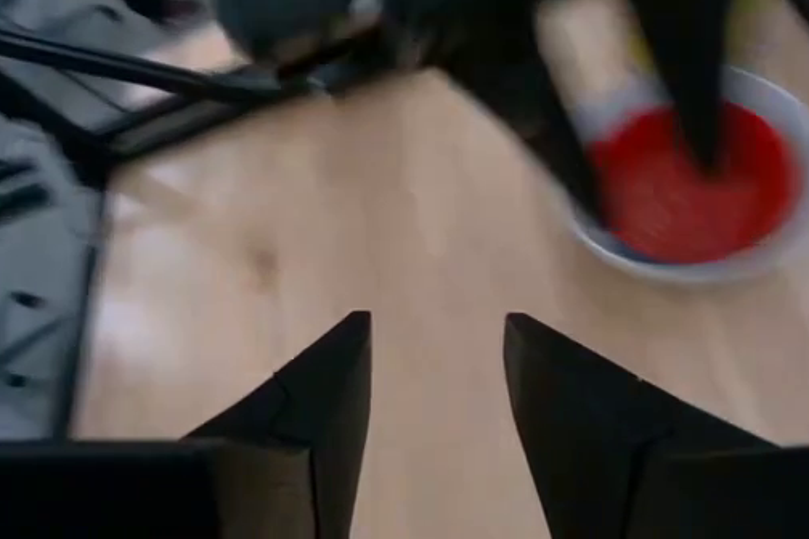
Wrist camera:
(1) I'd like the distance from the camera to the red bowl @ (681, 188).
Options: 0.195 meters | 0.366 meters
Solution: 0.366 meters
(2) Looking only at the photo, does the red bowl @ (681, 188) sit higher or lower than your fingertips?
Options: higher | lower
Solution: higher
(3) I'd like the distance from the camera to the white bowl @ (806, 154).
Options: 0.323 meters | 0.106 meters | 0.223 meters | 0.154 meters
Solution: 0.323 meters
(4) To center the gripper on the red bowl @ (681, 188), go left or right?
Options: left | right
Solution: right
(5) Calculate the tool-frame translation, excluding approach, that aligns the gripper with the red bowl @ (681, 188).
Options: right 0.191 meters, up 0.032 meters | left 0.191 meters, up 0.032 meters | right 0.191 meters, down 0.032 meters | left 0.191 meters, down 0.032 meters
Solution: right 0.191 meters, down 0.032 meters
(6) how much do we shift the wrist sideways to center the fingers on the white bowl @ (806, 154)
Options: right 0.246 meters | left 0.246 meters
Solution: right 0.246 meters
